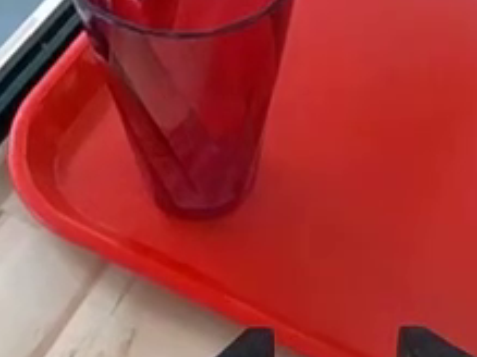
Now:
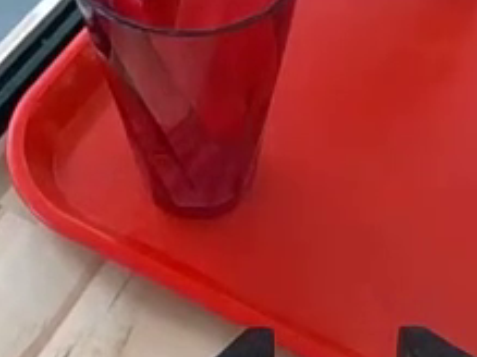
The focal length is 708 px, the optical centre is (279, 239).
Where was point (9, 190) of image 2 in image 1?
[11, 194]
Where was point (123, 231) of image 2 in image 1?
[124, 234]
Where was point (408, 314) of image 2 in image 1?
[409, 314]
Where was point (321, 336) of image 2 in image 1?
[324, 336]
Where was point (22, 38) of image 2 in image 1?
[22, 42]
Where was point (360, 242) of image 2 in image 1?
[362, 241]
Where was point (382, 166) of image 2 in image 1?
[383, 165]
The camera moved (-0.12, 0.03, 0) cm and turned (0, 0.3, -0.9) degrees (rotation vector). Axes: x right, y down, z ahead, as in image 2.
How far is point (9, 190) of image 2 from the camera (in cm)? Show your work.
Same point in image 1: (11, 194)
Lens distortion: small
Corrected for the turn = (11, 194) rotated by (0, -0.3, 0.9) degrees = (7, 190)
Parallax in x = 7 − 9 = -2 px, too small to triangulate
Depth ≈ 38.8 cm
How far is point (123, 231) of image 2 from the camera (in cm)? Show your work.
Same point in image 1: (124, 234)
Lens distortion: small
Corrected for the turn = (124, 234) rotated by (0, -0.3, 0.9) degrees = (120, 232)
Parallax in x = 120 − 123 = -3 px, too small to triangulate
Depth ≈ 38.1 cm
